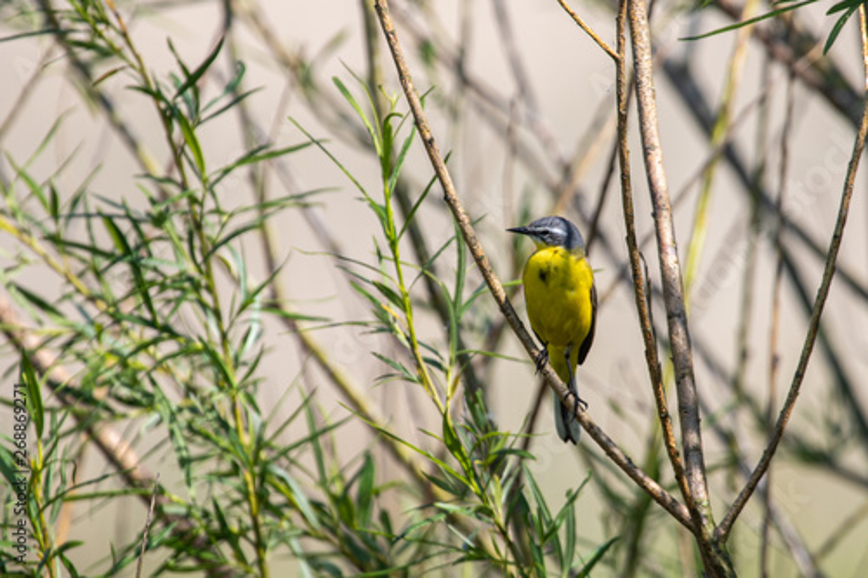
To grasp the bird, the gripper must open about 4cm.
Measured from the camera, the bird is 85cm away.
